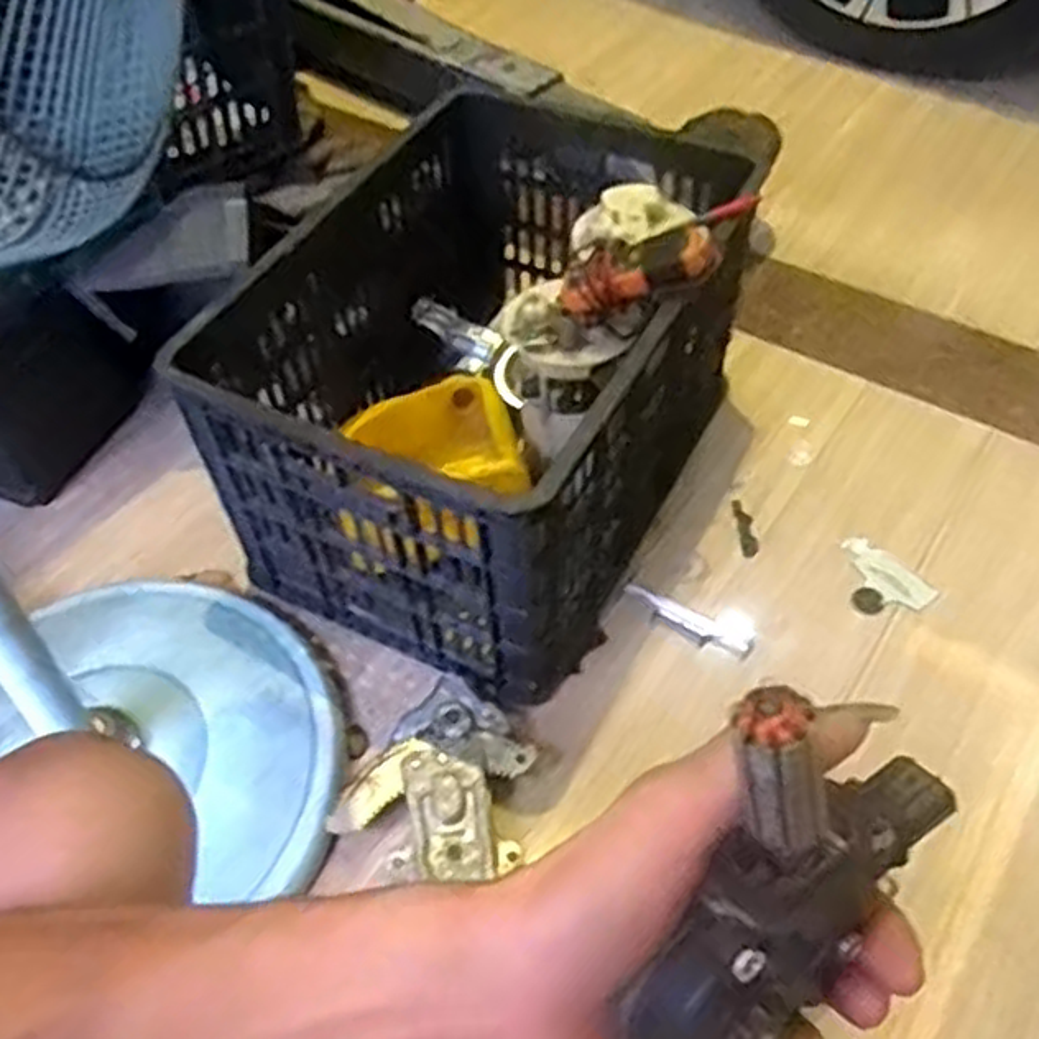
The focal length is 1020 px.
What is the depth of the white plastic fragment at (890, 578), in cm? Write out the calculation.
Endpoints: (842, 542), (926, 608)
Actual span ~ 10.3 cm
Span in pixels = sqrt((926 - 842)**2 + (608 - 542)**2) = 107 px
Distance from the camera = focal length * actual span / span in pixels = 1020 * 10.3 / 107 = 98.2 cm
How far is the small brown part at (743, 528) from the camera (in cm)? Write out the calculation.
Endpoints: (736, 498), (752, 558)
Actual span ~ 6.2 cm
Span in pixels = sqrt((752 - 736)**2 + (558 - 498)**2) = 62 px
Distance from the camera = focal length * actual span / span in pixels = 1020 * 6.2 / 62 = 102.0 cm
